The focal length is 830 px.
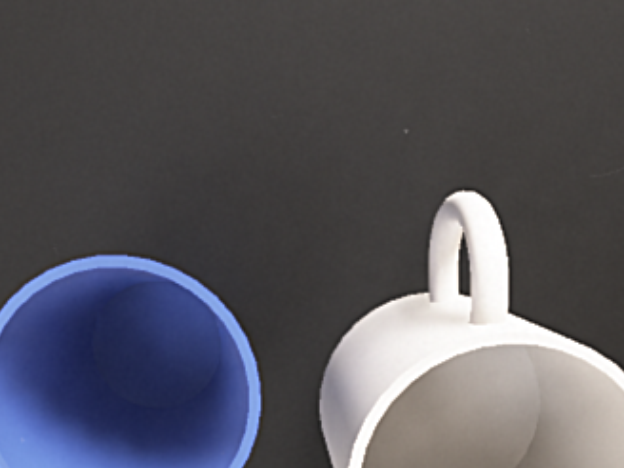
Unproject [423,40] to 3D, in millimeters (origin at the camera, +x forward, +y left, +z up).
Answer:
(316, -39, 68)

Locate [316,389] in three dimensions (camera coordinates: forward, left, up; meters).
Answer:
(0.317, -0.002, -0.060)

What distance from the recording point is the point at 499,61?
0.318m

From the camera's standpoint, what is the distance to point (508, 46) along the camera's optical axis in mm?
318

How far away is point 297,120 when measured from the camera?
0.314m

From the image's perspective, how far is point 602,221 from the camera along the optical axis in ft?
1.057

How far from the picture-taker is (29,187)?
0.308 meters

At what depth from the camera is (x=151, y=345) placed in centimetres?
30.8

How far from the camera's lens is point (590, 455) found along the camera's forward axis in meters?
0.269

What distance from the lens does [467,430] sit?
1.041ft

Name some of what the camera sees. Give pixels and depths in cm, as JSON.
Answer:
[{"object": "mug", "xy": [489, 451], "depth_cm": 31.8}, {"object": "cup", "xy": [117, 394], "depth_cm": 30.7}]
